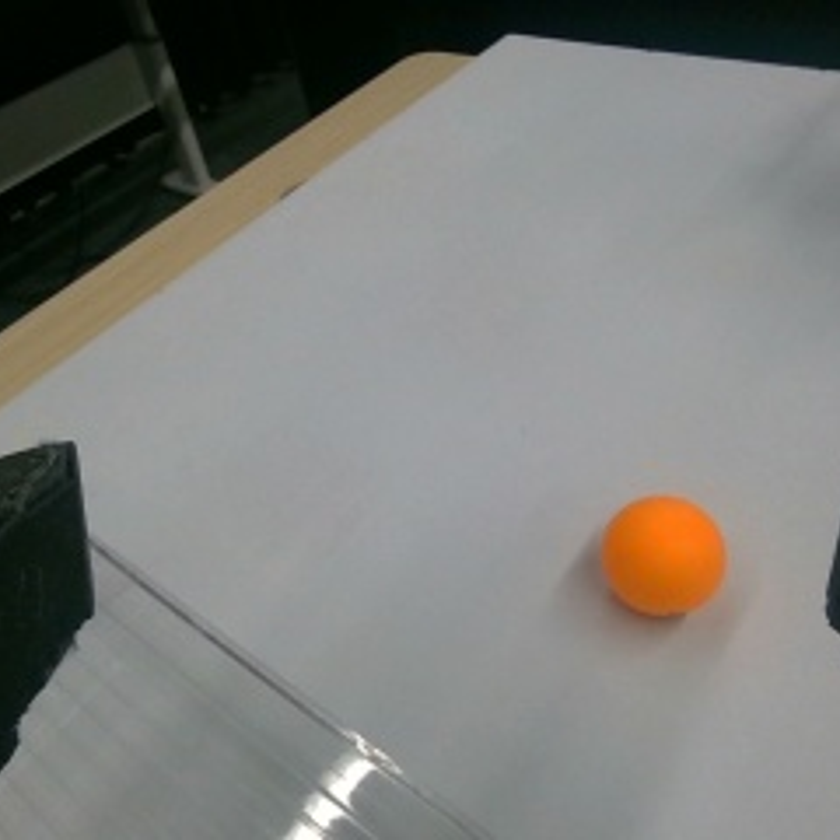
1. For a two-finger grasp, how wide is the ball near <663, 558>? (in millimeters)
40
